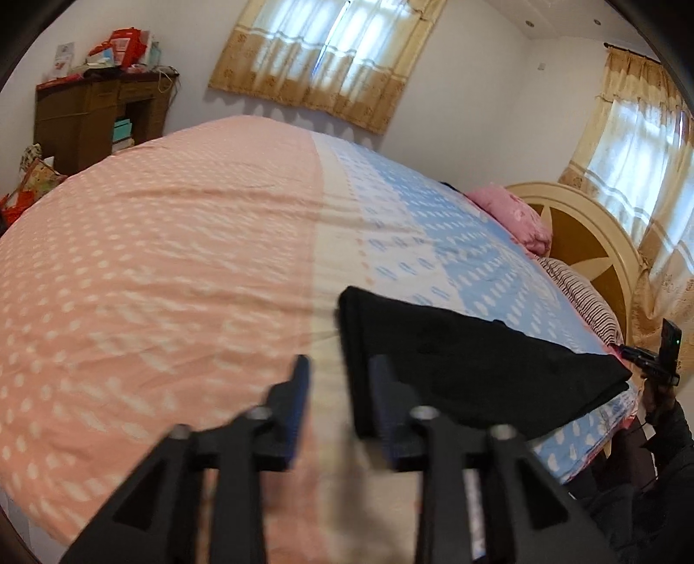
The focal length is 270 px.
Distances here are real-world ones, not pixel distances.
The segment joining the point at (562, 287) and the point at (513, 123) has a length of 1.74 meters.
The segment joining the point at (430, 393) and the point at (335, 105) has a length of 2.26 meters.
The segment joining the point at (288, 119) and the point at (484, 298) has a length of 2.17 meters.
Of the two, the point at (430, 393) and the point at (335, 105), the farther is the point at (335, 105).
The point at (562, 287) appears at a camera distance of 0.91 meters.
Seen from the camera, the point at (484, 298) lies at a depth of 0.40 meters.
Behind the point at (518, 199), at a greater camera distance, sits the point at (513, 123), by 0.32 meters.
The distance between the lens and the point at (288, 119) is 1.84 meters.
